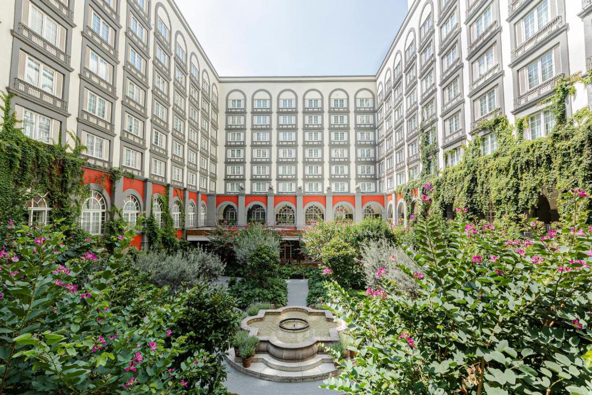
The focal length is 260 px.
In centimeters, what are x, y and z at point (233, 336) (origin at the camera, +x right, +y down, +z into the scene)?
(-155, 344, 641)

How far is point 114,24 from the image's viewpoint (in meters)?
16.9

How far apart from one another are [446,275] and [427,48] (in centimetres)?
2729

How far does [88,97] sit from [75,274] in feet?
57.1

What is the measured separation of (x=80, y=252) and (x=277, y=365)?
8564 mm

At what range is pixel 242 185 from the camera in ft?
116

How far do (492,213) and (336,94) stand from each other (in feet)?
87.1

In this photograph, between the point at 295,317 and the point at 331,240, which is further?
the point at 331,240

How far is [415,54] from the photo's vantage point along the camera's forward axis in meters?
25.0

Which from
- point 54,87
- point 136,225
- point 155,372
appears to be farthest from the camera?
point 54,87

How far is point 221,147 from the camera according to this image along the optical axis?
118ft

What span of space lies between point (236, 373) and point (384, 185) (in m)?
29.3

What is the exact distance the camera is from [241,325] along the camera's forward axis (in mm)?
9859

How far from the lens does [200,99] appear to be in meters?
30.0

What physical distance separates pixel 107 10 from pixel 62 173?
11026mm

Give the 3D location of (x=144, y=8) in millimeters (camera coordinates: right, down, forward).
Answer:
(-11768, -14660, 20141)

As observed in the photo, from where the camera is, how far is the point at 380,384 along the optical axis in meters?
2.32

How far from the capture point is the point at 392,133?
1211 inches

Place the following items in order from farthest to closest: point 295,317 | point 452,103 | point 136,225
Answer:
point 452,103 > point 295,317 > point 136,225

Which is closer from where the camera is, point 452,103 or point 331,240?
point 331,240

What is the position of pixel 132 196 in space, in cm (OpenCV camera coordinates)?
(-1165, -4, 1853)

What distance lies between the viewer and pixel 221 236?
806 inches
